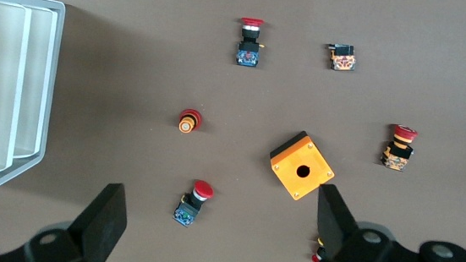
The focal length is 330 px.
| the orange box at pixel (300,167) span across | 0.076 m. |
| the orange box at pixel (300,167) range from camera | 0.533 m. |
